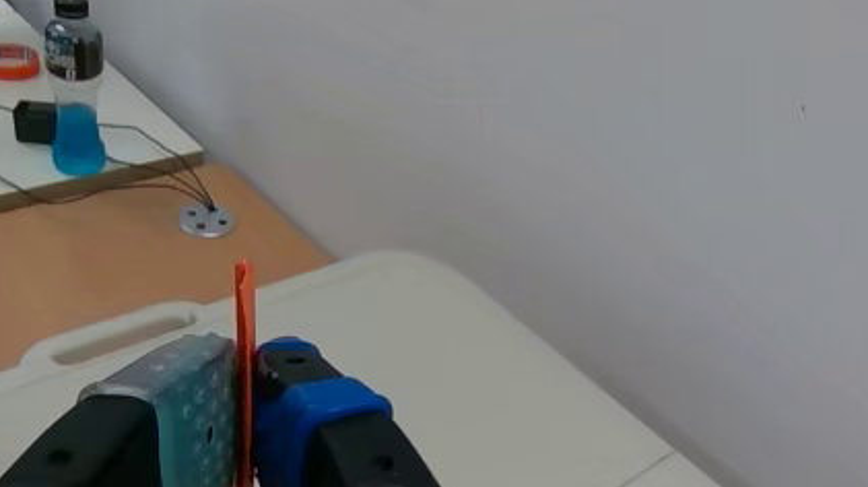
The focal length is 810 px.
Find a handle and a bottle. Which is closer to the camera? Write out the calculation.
Handle: at (89, 343), depth ≈ 55.2 cm
Bottle: at (75, 50), depth ≈ 96.2 cm
Comparison: 55.2 < 96.2
Closer: handle
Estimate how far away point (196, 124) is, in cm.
119.0
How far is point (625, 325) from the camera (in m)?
0.718
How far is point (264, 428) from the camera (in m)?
0.119
